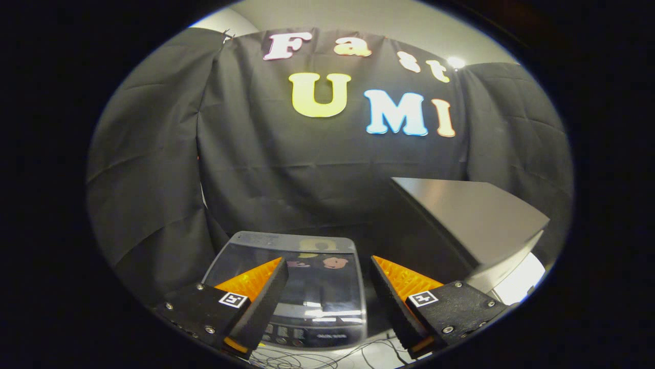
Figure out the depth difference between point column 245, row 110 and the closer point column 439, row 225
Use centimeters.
Approx. 47.1 centimeters.
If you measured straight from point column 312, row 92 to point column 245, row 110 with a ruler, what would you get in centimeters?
Approx. 35.0 centimeters.
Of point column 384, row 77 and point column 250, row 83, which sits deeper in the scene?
Point column 384, row 77.
